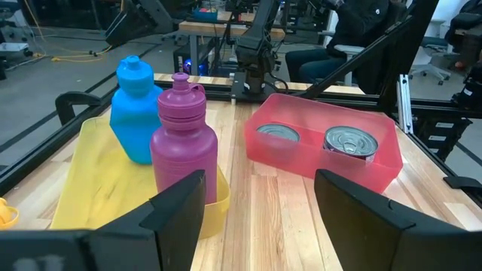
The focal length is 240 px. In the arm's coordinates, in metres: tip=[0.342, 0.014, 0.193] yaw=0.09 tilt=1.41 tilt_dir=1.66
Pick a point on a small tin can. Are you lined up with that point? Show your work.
Small tin can: at (349, 141)
Going straight down, the gripper lands: below the picture
Gap right in the picture ≈ 0.171 m
Gap up in the picture ≈ 0.266 m
Picture right, in the arm's axes = (cos(yaw), sin(yaw)) = (cos(0.09), sin(0.09)) = (0.996, 0.090)
Picture up, in the arm's axes = (-sin(yaw), cos(yaw)) = (-0.090, 0.996)
Move = gap right × picture right + gap up × picture up = 0.171 × (0.996, 0.090) + 0.266 × (-0.090, 0.996) = (0.146, 0.280) m
New position = tip + move = (0.342, 0.014) + (0.146, 0.280) = (0.488, 0.294) m
Length of the move = √(0.146² + 0.280²) = 0.316 m
Lined up (within 0.02 m)? 0.316 ≥ 0.02, so no
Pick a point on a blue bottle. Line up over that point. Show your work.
Blue bottle: at (134, 117)
Going straight down, the gripper lands: below the picture
Gap right in the picture ≈ -0.166 m
Gap up in the picture ≈ 0.235 m
Picture right, in the arm's axes = (cos(yaw), sin(yaw)) = (cos(0.09), sin(0.09)) = (0.996, 0.090)
Picture up, in the arm's axes = (-sin(yaw), cos(yaw)) = (-0.090, 0.996)
Move = gap right × picture right + gap up × picture up = -0.166 × (0.996, 0.090) + 0.235 × (-0.090, 0.996) = (-0.186, 0.219) m
New position = tip + move = (0.342, 0.014) + (-0.186, 0.219) = (0.156, 0.233) m
Length of the move = √((-0.186)² + 0.219²) = 0.287 m
Already lined up (within 0.02 m)? 0.287 ≥ 0.02, so no
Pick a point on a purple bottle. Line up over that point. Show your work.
Purple bottle: at (184, 139)
Going straight down, the gripper lands: below the picture
Gap right in the picture ≈ -0.066 m
Gap up in the picture ≈ 0.124 m
Picture right, in the arm's axes = (cos(yaw), sin(yaw)) = (cos(0.09), sin(0.09)) = (0.996, 0.090)
Picture up, in the arm's axes = (-sin(yaw), cos(yaw)) = (-0.090, 0.996)
Move = gap right × picture right + gap up × picture up = -0.066 × (0.996, 0.090) + 0.124 × (-0.090, 0.996) = (-0.077, 0.118) m
New position = tip + move = (0.342, 0.014) + (-0.077, 0.118) = (0.265, 0.132) m
Length of the move = √((-0.077)² + 0.118²) = 0.141 m
Already lined up (within 0.02 m)? 0.141 ≥ 0.02, so no
